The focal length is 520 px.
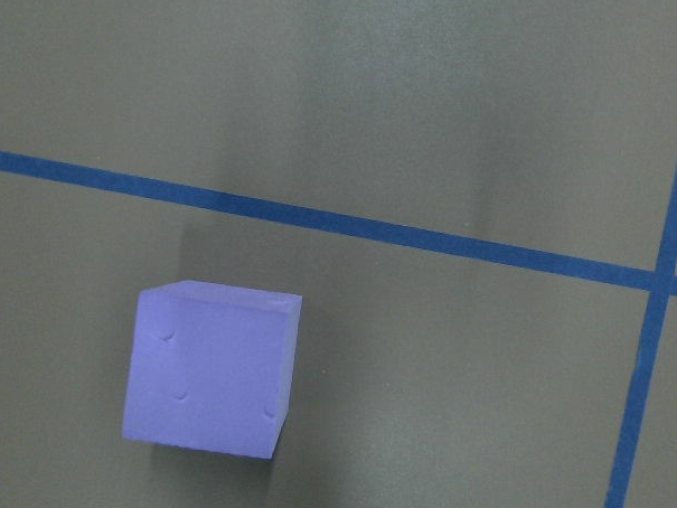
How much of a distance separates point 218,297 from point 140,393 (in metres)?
0.049

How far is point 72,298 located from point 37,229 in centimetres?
3.9

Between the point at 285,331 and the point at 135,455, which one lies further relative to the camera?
the point at 135,455

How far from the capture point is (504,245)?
0.865 feet

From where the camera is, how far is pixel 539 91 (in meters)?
0.261

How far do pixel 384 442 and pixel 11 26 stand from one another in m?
0.287

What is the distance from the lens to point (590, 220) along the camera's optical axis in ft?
0.863

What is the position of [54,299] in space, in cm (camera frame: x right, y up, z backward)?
(-14.7, -2.3, -26.7)

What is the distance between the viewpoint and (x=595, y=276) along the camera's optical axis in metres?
0.264

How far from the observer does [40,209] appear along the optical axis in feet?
0.872

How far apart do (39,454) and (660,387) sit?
324 millimetres

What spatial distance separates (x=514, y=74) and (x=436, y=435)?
0.620 feet

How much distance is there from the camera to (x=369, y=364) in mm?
266

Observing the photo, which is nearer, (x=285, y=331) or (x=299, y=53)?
(x=285, y=331)

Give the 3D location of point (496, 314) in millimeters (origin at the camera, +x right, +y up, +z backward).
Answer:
(81, -31, -265)

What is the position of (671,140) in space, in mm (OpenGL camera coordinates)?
(169, 58, -261)

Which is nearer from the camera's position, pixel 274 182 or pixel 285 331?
pixel 285 331

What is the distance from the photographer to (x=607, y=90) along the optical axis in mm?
261

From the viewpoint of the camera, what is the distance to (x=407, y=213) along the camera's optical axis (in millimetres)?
264

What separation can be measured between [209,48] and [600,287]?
23.3 cm

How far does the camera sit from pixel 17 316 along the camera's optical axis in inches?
10.52
